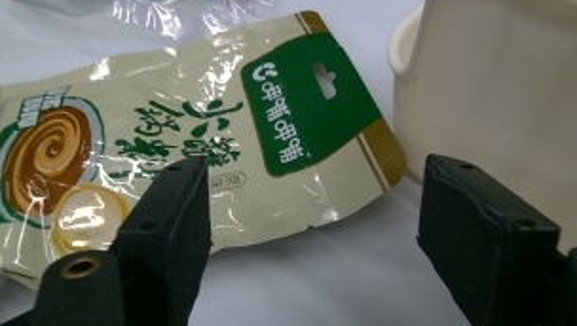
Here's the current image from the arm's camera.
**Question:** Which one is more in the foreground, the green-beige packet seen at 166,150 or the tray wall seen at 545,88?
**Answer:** The tray wall, it seems.

